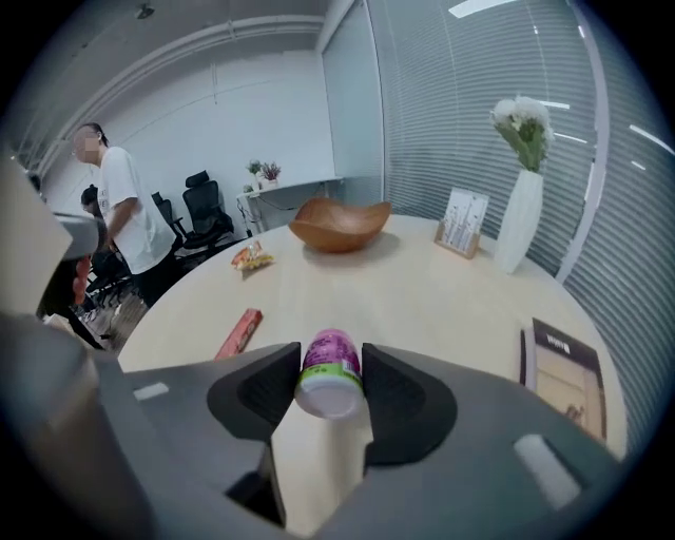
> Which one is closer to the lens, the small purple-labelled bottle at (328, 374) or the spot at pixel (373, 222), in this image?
The small purple-labelled bottle at (328, 374).
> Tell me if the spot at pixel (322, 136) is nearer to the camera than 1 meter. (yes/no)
No.
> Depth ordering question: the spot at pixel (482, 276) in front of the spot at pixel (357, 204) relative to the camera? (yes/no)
Yes.
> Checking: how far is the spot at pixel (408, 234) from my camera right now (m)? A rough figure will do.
0.42 meters.
